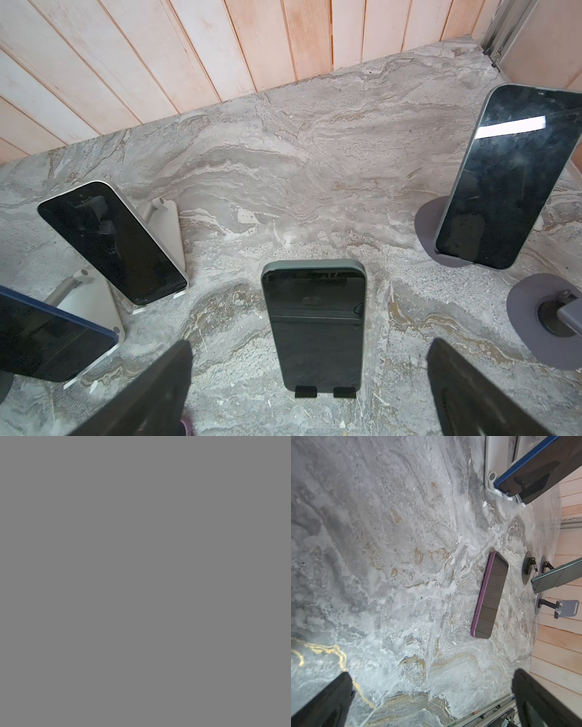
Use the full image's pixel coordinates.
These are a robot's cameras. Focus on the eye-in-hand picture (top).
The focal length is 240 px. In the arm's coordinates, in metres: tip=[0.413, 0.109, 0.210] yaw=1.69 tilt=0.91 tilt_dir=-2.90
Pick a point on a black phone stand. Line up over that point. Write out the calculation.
Black phone stand: pixel (305, 393)
Spot straight below the gripper: (327, 342)
Gap right in the picture ≈ -0.027 m
Gap up in the picture ≈ -0.042 m
Picture right, in the arm's axes = (cos(yaw), sin(yaw)) = (cos(1.69), sin(1.69)) = (-0.119, 0.993)
Picture up, in the arm's axes = (-sin(yaw), cos(yaw)) = (-0.993, -0.119)
Move = gap right * picture right + gap up * picture up = -0.027 * (-0.119, 0.993) + (-0.042) * (-0.993, -0.119) = (0.045, -0.022) m
Target = tip + move = (0.413, 0.109) + (0.045, -0.022) = (0.458, 0.087) m
Length of the move = sqrt(0.045^2 + (-0.022)^2) = 0.050 m
Lined up before the move (within 0.02 m)? 0.050 >= 0.02, so no
